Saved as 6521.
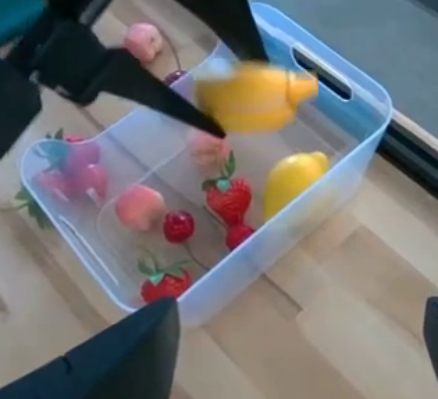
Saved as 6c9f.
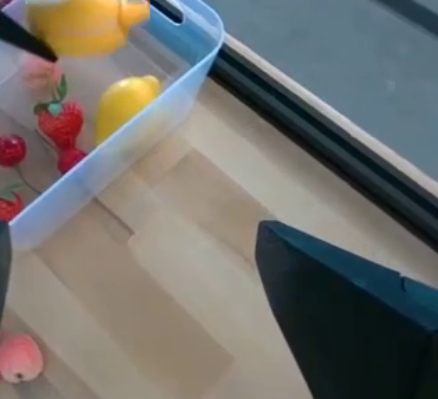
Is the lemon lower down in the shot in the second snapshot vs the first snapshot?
no
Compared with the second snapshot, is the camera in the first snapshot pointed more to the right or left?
left
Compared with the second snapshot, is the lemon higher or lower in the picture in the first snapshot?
lower
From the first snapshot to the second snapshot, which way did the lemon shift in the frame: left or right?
left
